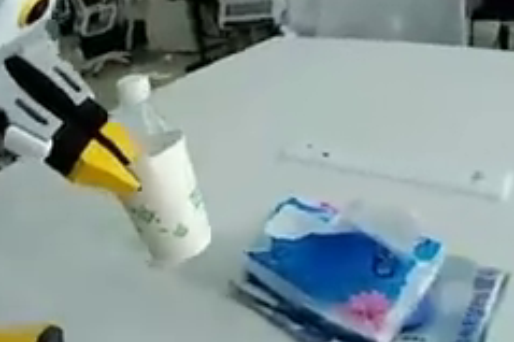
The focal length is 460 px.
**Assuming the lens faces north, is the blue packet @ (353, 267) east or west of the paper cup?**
east

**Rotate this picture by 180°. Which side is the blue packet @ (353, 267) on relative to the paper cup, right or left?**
left

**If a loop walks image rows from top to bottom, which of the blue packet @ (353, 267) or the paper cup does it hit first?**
the paper cup

